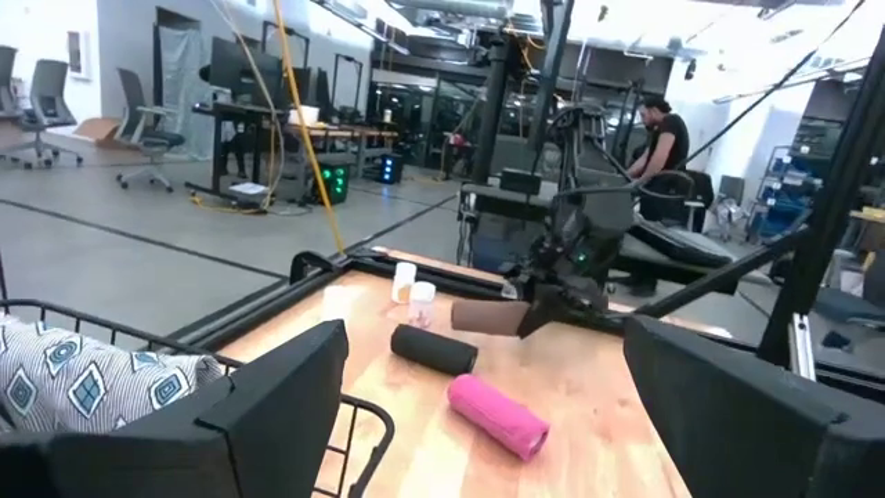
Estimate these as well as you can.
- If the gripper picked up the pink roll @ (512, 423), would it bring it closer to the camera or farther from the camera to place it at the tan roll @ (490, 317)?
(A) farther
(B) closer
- (A)
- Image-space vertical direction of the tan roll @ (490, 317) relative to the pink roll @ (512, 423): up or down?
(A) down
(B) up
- (B)
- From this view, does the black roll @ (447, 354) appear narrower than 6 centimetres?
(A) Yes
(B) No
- (A)
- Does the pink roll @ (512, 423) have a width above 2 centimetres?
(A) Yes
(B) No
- (A)
